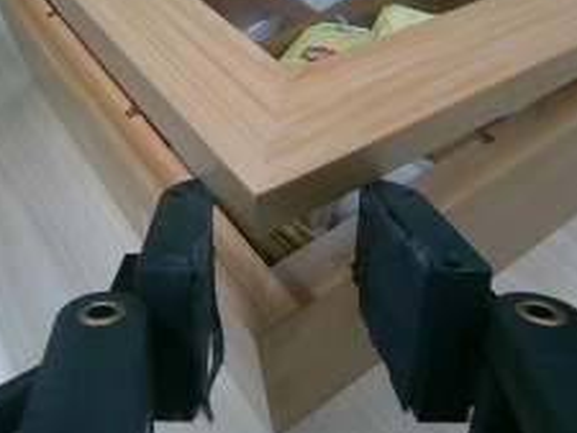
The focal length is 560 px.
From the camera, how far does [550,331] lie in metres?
0.068

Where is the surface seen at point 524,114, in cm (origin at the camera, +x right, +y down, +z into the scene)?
(6.2, -2.7, 15.2)

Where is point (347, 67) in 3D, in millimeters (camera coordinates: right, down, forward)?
(11, -29, 109)

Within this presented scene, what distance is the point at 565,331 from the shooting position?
0.223ft

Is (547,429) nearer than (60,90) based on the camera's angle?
Yes

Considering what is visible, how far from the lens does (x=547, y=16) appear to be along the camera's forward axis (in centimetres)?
13.3

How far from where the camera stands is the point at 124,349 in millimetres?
61

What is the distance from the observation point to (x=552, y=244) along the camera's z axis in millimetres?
217

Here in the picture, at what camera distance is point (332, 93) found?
3.99 inches

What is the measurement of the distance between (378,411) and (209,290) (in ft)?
0.396

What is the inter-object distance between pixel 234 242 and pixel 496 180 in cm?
7.0

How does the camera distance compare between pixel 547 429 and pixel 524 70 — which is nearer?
pixel 547 429

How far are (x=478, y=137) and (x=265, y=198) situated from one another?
83mm

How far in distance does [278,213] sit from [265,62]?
0.036 meters

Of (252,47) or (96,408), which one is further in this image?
(252,47)

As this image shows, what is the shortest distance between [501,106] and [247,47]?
53mm

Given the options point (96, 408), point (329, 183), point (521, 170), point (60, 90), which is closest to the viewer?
point (96, 408)

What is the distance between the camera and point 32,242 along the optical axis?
0.740 feet

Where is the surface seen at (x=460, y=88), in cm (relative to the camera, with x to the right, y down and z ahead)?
(3.1, -2.4, 10.4)

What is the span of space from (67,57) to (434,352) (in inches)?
6.09

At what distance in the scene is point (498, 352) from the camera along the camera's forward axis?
7.0 cm

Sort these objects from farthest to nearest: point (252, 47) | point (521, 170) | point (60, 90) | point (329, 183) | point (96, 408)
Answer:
point (60, 90)
point (521, 170)
point (252, 47)
point (329, 183)
point (96, 408)

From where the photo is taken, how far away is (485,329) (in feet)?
0.243
